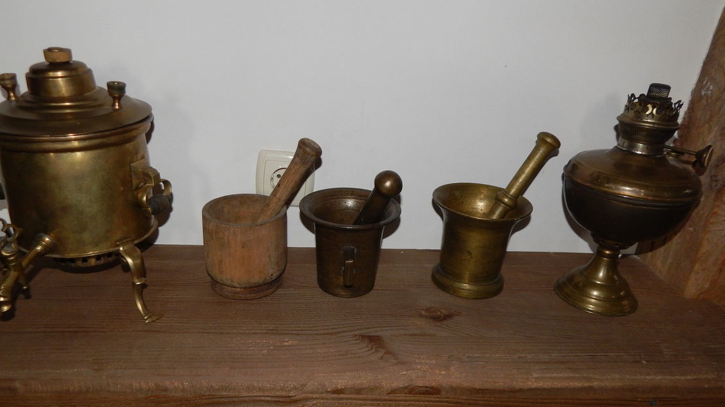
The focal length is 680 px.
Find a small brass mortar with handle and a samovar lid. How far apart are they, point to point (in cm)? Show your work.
Small brass mortar with handle: pixel (483, 226), depth ≈ 84.9 cm
Samovar lid: pixel (60, 103), depth ≈ 77.3 cm
Difference across the image ≈ 51.2 cm
Depth difference = 84.9 − 77.3 = 7.6 cm
Total distance = √(difference across the image² + depth difference²) = √(51.2² + 7.6²) = 51.8 cm
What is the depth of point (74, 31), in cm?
86.3
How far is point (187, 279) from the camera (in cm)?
91.8
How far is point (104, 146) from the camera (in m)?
0.774
